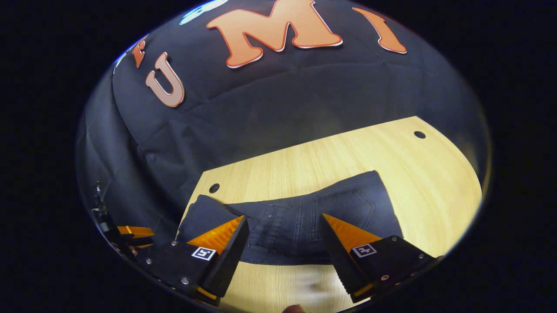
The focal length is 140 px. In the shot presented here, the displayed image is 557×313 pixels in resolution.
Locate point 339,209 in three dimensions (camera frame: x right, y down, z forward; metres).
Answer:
(0.118, 0.110, 0.241)

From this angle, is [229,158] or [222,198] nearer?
[222,198]

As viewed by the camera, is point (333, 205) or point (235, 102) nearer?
point (333, 205)

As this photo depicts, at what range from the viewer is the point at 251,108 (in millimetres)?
439

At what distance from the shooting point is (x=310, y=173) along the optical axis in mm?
410

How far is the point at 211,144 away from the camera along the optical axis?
571mm

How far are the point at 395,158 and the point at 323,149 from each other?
0.842ft

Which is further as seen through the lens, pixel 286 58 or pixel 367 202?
pixel 286 58

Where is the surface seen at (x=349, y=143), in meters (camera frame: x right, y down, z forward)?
(0.249, -0.066, 0.447)

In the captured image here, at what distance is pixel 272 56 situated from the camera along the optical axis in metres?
0.296

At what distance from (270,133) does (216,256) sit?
48.7cm

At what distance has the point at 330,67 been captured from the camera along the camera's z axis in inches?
12.28

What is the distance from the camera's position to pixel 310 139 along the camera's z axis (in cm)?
53.0

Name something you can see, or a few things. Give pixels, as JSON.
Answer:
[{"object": "bare wooden table", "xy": [413, 174]}]

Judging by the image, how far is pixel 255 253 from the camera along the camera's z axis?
0.711ft

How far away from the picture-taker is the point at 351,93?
37.3 cm

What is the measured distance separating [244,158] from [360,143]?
0.490 metres

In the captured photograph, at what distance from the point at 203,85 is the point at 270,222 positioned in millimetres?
517
